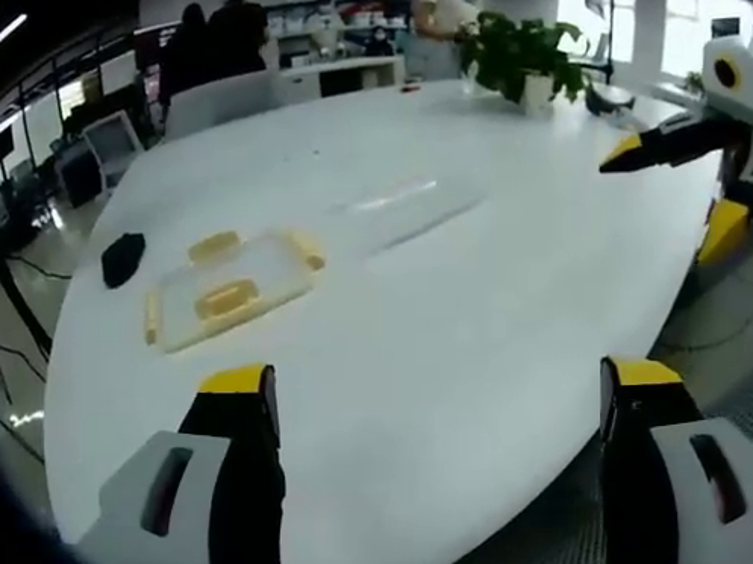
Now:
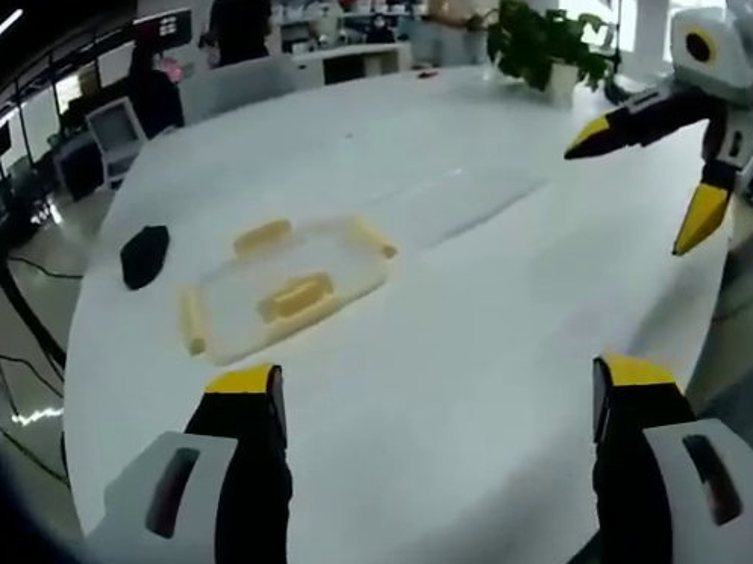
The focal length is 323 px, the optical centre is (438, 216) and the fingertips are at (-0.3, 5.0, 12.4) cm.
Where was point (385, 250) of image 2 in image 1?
[312, 261]
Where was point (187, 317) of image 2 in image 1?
[146, 313]
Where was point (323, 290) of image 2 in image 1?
[248, 294]
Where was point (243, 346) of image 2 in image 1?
[183, 338]
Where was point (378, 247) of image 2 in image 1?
[304, 258]
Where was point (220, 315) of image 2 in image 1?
[173, 312]
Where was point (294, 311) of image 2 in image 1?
[224, 311]
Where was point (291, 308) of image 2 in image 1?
[222, 309]
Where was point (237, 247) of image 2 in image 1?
[191, 254]
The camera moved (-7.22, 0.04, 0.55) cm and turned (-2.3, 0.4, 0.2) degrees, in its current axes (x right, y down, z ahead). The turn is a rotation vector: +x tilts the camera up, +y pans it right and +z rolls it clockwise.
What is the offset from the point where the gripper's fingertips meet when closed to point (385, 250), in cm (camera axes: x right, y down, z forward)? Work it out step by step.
Same point in image 1: (312, 261)
Lens distortion: too large to triangulate
Depth by eye ≈ 28.6 cm
Right of the camera = (x - centre x) · depth / focal length = (385 - 438) · 28.6 / 323 = -4.7 cm
Down from the camera = (y - centre y) · depth / focal length = (250 - 216) · 28.6 / 323 = 3.0 cm
From the fingertips = (right, down, depth) - fingertips = (-4.7, 3.0, 28.6) - (-0.3, 5.0, 12.4) = (-4.4, -2.0, 16.2) cm
Between the fingers? no
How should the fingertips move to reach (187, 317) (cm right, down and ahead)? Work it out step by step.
Same point in image 1: (146, 313)
Lens distortion: too large to triangulate
Depth by eye ≈ 20.1 cm
Right of the camera ≈ -21.4 cm
Down from the camera ≈ 8.6 cm
From the fingertips = (right, down, depth) - fingertips = (-21.4, 8.6, 20.1) - (-0.3, 5.0, 12.4) = (-21.1, 3.6, 7.7) cm
Between the fingers? no
